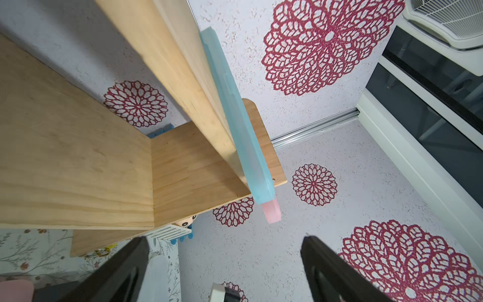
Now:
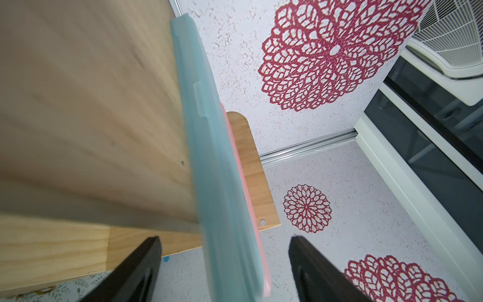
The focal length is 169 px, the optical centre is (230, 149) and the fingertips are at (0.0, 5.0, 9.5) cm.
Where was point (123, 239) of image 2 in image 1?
[163, 205]
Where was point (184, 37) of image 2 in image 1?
[211, 44]
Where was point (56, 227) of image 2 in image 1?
[122, 192]
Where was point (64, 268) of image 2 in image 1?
[130, 220]
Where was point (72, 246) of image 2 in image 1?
[132, 206]
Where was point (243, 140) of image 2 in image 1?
[254, 120]
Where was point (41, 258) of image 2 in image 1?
[117, 211]
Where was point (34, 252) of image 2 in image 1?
[112, 206]
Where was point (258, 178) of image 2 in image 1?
[268, 148]
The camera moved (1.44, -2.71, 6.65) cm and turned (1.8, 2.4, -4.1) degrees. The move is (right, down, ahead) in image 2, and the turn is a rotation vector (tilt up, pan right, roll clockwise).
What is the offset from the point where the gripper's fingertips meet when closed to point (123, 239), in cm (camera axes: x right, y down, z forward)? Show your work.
In image 1: (163, 205)
Lens distortion: small
Corrected for the turn = (163, 205) rotated by (-1.8, -2.4, 4.1) degrees = (150, 207)
Disparity in y = 207 − 239 = -32 px
Pixels from centre = 207 − 149 = 58 px
Depth = (focal length × move down − pixels from centre × move ahead) / disparity = (169 × (-2.71) − 58 × 6.65) / (-32) = (-457.99 − 385.7) / (-32) = -843.69 / (-32) = 26.4 cm
Right of the camera ≈ -16.6 cm
Down from the camera ≈ 13.1 cm
Offset = (right, down, depth) − fingertips = (-16.6, 13.1, 26.4) − (0.0, 5.0, 9.5) = (-16.6, 8.1, 16.9) cm
Would closing now pinch that exact spot? no
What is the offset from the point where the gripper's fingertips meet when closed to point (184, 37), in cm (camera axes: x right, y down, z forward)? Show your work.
In image 1: (211, 44)
Lens distortion: small
Corrected for the turn = (211, 44) rotated by (-1.8, -2.4, 4.1) degrees = (212, 49)
Disparity in x = 212 − 184 = 28 px
Pixels from centre = 212 − 230 = -18 px
Depth = (focal length × move right − pixels from centre × move ahead) / disparity = (169 × 1.44 − (-18) × 6.65) / 28 = (243.36 − (-119.7)) / 28 = 363.06 / 28 = 13.0 cm
Right of the camera ≈ -3.5 cm
Down from the camera ≈ -8.1 cm
Offset = (right, down, depth) − fingertips = (-3.5, -8.1, 13.0) − (0.0, 5.0, 9.5) = (-3.5, -13.1, 3.5) cm
Would closing now pinch that exact spot? no
